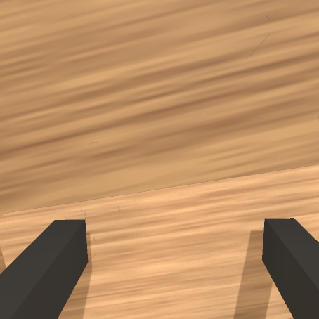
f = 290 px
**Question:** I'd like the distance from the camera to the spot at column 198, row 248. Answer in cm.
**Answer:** 13.8

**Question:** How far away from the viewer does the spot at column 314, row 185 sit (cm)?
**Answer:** 12.9

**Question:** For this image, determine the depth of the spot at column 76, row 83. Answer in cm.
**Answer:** 13.1

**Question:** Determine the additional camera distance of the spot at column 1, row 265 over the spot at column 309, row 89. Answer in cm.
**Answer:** 2.4

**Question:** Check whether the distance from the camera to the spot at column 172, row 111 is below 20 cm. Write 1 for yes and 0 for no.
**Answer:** 1

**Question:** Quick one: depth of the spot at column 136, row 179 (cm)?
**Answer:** 13.6

